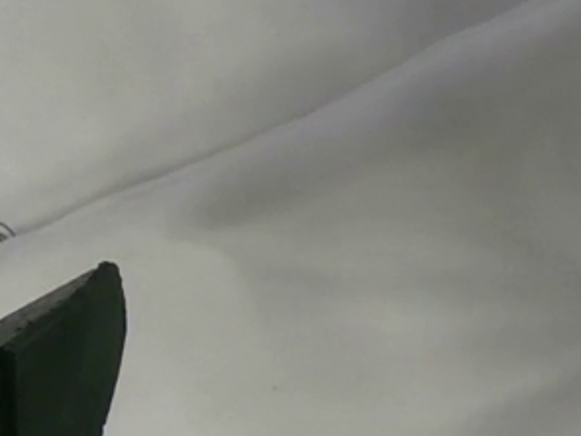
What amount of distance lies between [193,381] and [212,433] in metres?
0.014

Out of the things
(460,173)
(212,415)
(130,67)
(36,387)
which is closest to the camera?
(36,387)

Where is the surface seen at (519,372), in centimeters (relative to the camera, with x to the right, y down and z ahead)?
(4.4, 3.0, 16.1)

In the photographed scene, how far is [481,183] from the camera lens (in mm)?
149

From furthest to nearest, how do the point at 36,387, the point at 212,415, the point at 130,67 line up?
the point at 212,415 → the point at 130,67 → the point at 36,387

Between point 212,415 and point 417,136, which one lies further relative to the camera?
point 212,415

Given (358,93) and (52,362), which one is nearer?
(52,362)

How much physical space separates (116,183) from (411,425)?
0.081 m

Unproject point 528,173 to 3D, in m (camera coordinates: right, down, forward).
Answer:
(0.042, -0.008, 0.145)

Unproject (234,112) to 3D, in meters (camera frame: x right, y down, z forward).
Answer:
(-0.011, -0.021, 0.168)

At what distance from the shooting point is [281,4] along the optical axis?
15.5 centimetres

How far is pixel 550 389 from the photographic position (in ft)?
0.523

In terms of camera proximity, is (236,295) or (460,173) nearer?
(460,173)

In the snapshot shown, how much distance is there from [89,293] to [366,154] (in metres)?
0.055

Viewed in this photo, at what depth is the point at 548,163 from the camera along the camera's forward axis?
0.468 ft

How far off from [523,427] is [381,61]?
0.251ft

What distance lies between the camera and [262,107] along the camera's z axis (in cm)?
16.5

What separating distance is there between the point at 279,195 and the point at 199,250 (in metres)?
0.025

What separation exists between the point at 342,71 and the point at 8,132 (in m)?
0.084

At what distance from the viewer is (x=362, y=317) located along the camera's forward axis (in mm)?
172

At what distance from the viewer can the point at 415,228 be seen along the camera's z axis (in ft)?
0.520

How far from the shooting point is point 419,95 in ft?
0.486

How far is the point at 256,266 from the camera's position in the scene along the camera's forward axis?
0.587 feet
